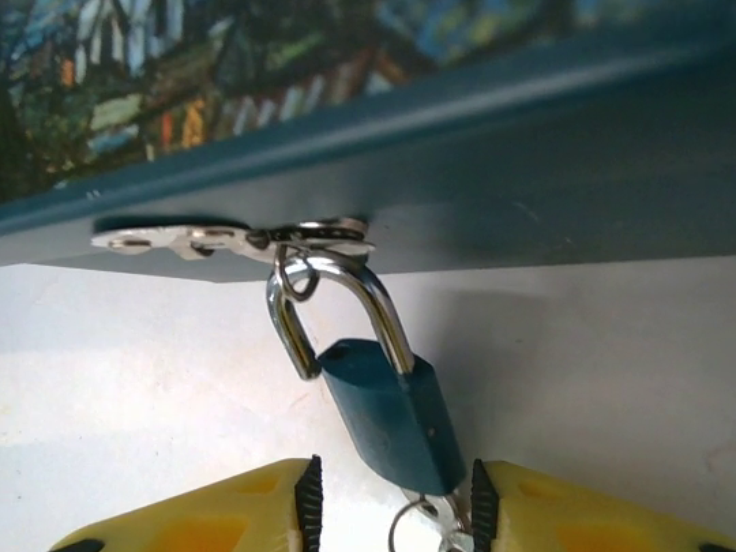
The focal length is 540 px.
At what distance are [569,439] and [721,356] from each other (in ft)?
0.093

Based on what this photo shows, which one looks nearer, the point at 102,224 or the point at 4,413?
the point at 102,224

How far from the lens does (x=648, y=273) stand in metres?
0.087

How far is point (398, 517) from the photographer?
11.2 centimetres

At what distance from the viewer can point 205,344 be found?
158mm

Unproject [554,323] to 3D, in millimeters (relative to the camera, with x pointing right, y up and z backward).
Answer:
(34, -9, -96)

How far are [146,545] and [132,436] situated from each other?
0.126 meters

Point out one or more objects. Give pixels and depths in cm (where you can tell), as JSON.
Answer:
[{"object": "wire key ring", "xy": [413, 547]}, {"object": "padlock", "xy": [390, 424], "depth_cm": 8.9}, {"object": "silvery shackle", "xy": [345, 310], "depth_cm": 12.7}, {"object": "thin metal hasp", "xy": [231, 237], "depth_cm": 7.2}]

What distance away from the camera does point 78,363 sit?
20.4cm

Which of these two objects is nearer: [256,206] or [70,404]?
[256,206]

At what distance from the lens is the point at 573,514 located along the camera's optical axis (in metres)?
0.069

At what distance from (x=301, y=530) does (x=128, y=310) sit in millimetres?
132

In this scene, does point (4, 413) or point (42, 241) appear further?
point (4, 413)

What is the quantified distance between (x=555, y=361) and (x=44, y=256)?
0.091 metres

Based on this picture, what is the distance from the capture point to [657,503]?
8.3 cm

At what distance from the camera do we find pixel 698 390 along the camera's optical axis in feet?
0.266

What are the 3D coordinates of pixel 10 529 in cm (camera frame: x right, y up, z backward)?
(-15.1, -10.7, -22.6)

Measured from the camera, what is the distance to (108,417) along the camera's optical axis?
187mm
